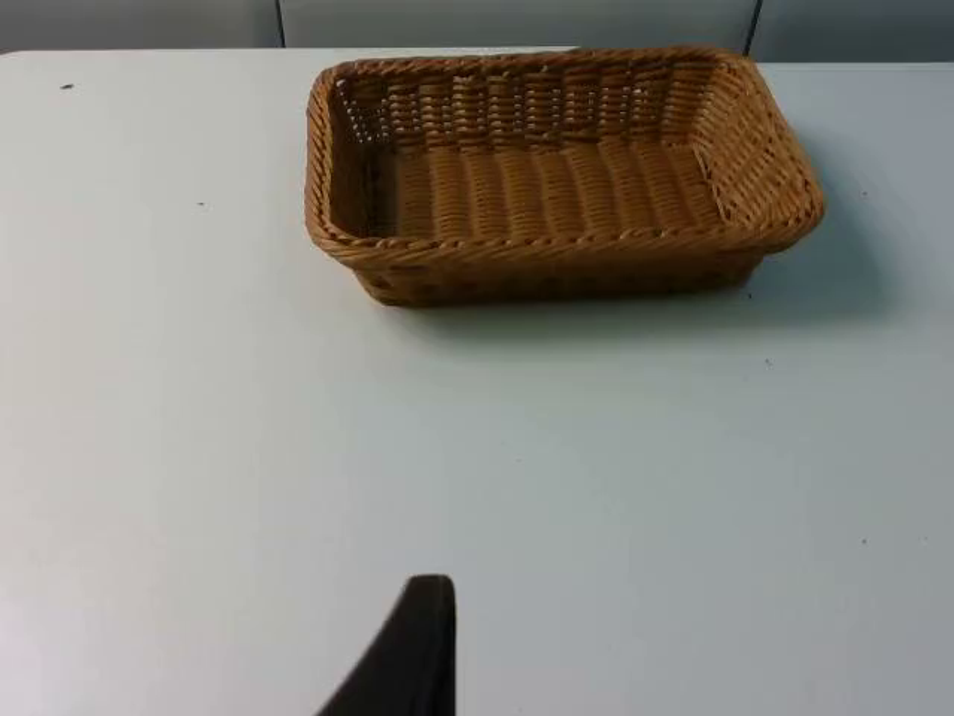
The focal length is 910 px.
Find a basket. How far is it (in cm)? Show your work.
Pixel: (552, 246)
Opposite edges: (304, 186), (812, 167)
Size in the image = sqrt((812 - 304)^2 + (186 - 167)^2) = 508 px
True size: about 29.7 cm
Distance from the camera = focal length * true size / size in the image = 910 * 29.7 / 508 = 53.2 cm
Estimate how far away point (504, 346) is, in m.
0.539
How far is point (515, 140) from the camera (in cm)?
65.6
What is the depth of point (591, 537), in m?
0.456
